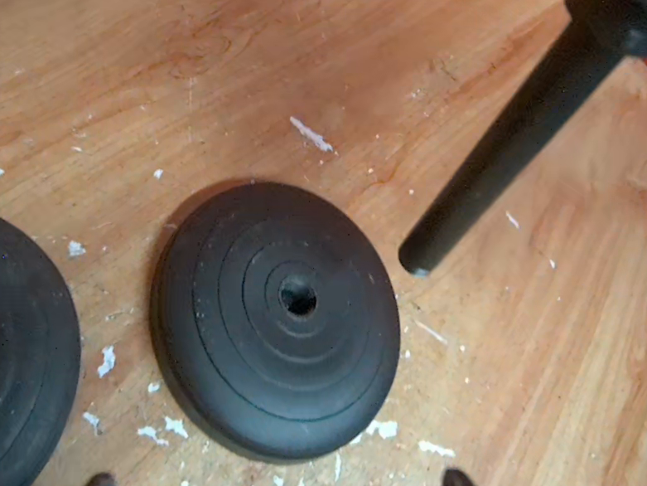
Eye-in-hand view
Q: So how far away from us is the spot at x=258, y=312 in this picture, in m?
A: 0.231 meters
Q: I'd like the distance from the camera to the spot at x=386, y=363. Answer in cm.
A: 25.5 centimeters
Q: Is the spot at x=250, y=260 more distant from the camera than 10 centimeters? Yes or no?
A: Yes
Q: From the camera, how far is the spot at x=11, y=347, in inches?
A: 7.1 inches
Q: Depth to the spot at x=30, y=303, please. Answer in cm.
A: 18.9 centimeters
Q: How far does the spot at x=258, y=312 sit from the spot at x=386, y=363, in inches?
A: 2.5 inches
